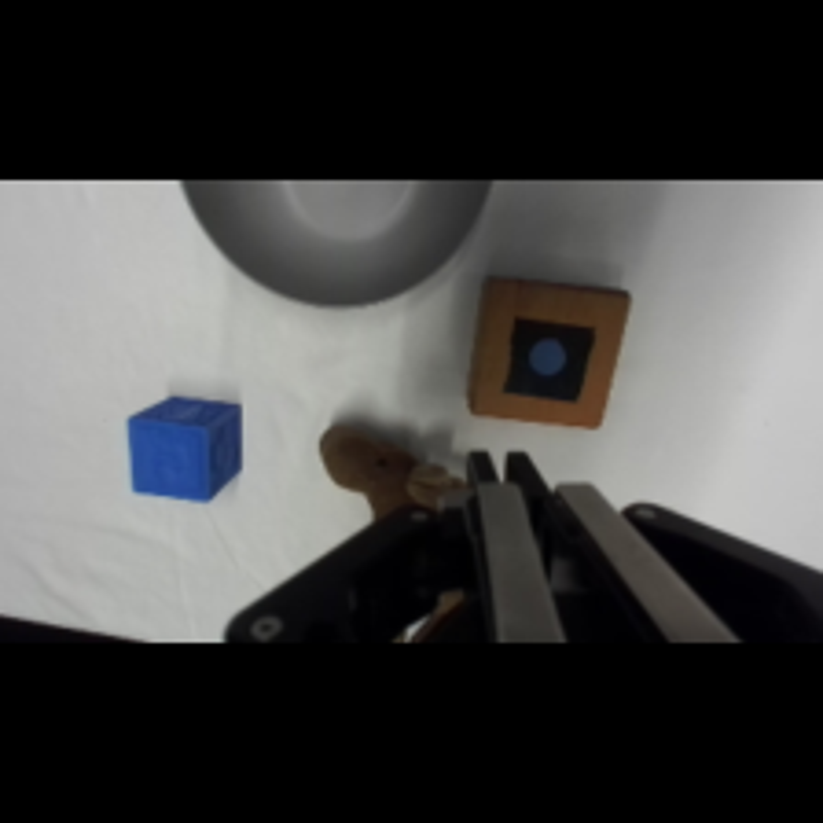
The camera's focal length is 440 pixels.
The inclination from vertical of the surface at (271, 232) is 35 degrees.
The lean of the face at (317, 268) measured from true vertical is 31 degrees.
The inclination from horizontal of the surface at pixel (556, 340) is 4 degrees.
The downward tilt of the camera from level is 73 degrees.
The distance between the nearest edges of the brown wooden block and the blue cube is 17.5cm.
